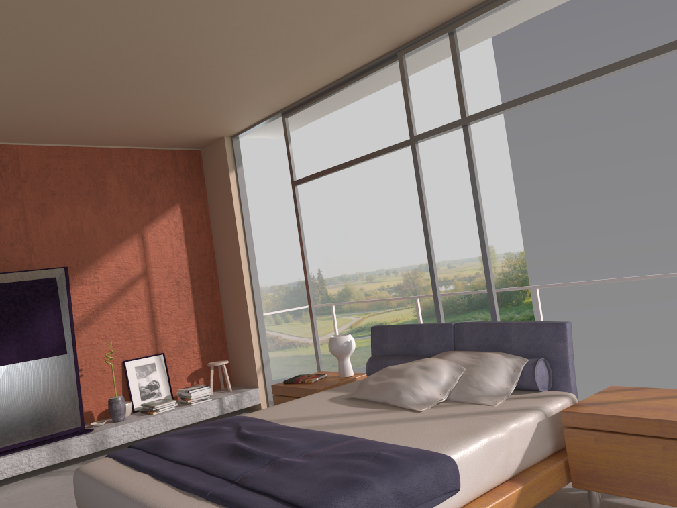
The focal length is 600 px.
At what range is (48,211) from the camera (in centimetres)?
605

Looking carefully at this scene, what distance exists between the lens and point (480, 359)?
11.9 ft

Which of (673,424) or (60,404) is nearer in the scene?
(673,424)

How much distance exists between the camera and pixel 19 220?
19.2 ft

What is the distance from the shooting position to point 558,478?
2.98 metres

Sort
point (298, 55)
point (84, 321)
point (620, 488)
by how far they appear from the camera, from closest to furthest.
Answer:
point (620, 488), point (298, 55), point (84, 321)

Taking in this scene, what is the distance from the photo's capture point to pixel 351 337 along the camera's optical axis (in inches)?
192

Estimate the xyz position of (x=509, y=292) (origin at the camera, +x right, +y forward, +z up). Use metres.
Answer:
(6.83, 23.76, -1.53)

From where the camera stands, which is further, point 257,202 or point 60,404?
point 257,202

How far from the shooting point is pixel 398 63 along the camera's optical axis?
17.1 feet

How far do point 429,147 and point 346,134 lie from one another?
11.0 feet

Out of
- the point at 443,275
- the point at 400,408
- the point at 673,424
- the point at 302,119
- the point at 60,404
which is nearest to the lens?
the point at 673,424

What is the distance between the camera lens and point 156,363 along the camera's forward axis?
6545 mm

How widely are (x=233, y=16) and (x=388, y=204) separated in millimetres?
20144

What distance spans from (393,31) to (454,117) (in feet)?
66.7

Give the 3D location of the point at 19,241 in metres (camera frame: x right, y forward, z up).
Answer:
(-3.14, 5.84, 0.12)

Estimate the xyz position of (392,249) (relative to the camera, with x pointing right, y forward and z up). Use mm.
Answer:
(2171, 23759, 188)

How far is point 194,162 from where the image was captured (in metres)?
7.17

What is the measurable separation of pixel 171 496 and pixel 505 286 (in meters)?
22.5

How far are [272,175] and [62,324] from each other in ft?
61.0

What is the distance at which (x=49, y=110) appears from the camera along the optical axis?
513cm

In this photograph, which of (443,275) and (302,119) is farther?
(443,275)

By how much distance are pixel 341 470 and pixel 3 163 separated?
16.5 ft
